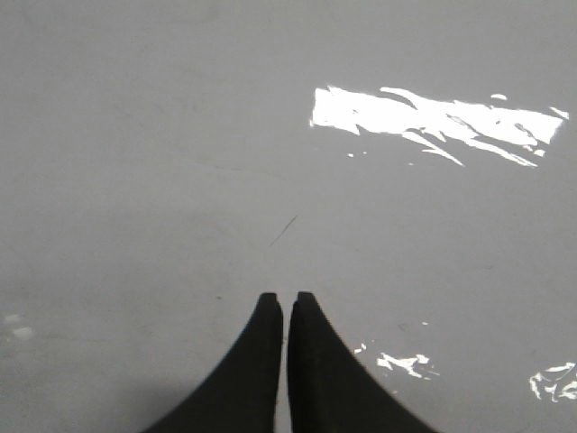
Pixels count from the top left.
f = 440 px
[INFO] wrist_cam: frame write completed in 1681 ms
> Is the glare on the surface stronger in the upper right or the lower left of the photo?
The glare is stronger in the upper right.
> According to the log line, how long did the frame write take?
The frame write took 1681 ms.
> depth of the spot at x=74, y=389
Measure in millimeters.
Roughly 174mm
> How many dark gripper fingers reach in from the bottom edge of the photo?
Two dark gripper fingers reach in from the bottom edge.
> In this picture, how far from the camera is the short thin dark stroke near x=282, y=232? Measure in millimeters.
Roughly 195mm
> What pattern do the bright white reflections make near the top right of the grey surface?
Jagged, wavy streaks
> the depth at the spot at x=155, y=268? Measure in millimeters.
Roughly 187mm
